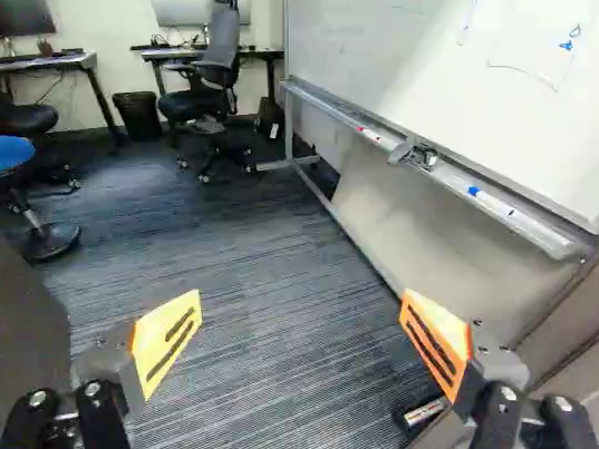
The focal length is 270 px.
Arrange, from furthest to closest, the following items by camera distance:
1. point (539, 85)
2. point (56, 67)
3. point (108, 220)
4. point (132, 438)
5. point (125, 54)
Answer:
point (125, 54), point (56, 67), point (108, 220), point (132, 438), point (539, 85)

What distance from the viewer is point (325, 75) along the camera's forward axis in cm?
134.3

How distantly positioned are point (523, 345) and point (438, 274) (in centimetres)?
73.0

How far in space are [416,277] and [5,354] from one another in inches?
52.94

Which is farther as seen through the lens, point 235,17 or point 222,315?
point 235,17

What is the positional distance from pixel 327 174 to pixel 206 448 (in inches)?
72.36

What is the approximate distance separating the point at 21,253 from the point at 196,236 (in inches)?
33.24

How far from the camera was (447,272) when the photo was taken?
1.00m

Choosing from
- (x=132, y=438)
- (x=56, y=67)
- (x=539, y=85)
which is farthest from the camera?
(x=56, y=67)

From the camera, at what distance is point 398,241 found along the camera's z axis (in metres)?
1.24

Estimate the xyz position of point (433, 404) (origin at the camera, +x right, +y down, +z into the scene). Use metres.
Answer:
(0.402, 0.543, 0.770)

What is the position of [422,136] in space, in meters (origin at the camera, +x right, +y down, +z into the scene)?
(0.380, -0.273, 0.841)

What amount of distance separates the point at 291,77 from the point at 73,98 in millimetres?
2284

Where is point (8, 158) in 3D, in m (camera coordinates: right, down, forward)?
(-1.233, -0.279, 1.093)

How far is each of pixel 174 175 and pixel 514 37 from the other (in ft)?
6.98

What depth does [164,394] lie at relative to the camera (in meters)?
0.87

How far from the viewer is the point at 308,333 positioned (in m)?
1.06

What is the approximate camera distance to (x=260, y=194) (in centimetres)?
192.3

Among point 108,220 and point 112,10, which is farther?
point 112,10

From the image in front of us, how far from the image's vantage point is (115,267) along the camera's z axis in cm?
132.7

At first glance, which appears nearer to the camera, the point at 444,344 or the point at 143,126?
the point at 444,344

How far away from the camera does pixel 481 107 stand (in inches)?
25.81

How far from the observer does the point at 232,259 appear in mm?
1398
